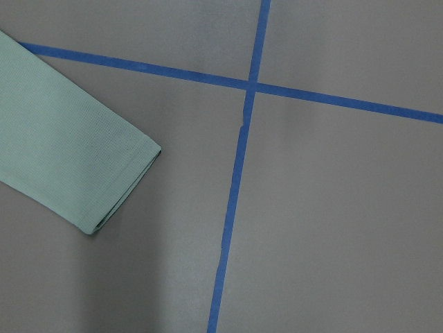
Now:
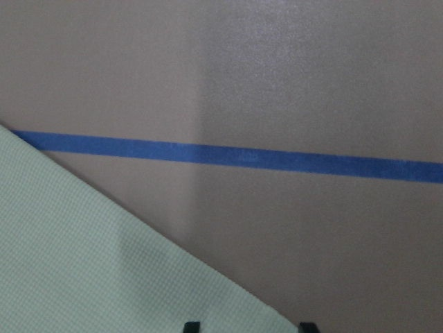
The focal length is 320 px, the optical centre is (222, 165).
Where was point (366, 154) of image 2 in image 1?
[197, 71]
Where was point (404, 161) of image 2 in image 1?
[213, 75]
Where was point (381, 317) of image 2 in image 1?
[195, 143]
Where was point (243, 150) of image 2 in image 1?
[139, 64]
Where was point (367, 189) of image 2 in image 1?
[195, 87]
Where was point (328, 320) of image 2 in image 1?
[173, 143]
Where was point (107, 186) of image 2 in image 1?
[70, 75]
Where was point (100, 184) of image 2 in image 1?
[66, 74]
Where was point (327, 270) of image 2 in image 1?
[174, 122]
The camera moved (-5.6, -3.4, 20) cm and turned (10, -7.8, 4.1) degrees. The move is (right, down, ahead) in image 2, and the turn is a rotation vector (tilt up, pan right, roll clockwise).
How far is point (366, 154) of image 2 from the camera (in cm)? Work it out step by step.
In image 1: (197, 71)
Lens distortion: small
Without the rotation = (197, 71) rotated by (-10, 7.8, -4.1) degrees = (236, 130)
Parallax in x = 236 − 366 = -130 px
Pixels from centre = 236 − 222 = 14 px
Depth = (focal length × move right − pixels from centre × move ahead) / parallax = (320 × (-5.6) − 14 × 20) / (-130) = (-1792 − 280) / (-130) = -2072 / (-130) = 15.9 cm
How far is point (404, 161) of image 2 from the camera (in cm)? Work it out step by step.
In image 1: (213, 75)
Lens distortion: small
Without the rotation = (213, 75) rotated by (-10, 7.8, -4.1) degrees = (252, 132)
Parallax in x = 252 − 404 = -152 px
Pixels from centre = 252 − 222 = 30 px
Depth = (focal length × move right − pixels from centre × move ahead) / parallax = (320 × (-5.6) − 30 × 20) / (-152) = (-1792 − 600) / (-152) = -2392 / (-152) = 15.7 cm
